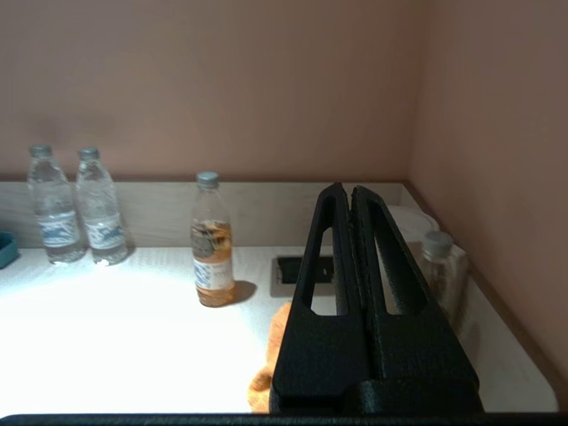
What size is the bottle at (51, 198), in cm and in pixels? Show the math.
Real size: about 23.2 cm
Opposite edges: (39, 145), (66, 262)
Apparent size = sqrt((66 - 39)^2 + (262 - 145)^2) = 120 px
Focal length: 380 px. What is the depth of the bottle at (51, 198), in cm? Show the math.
Distance = focal length * real size / apparent size = 380 * 23.2 / 120 = 73.5 cm
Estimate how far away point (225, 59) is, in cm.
68.0
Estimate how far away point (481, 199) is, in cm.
49.9
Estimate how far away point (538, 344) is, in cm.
39.5
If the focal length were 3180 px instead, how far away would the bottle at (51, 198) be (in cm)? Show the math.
Distance = focal length * real size / apparent size = 3180 * 23.2 / 120 = 614.8 cm
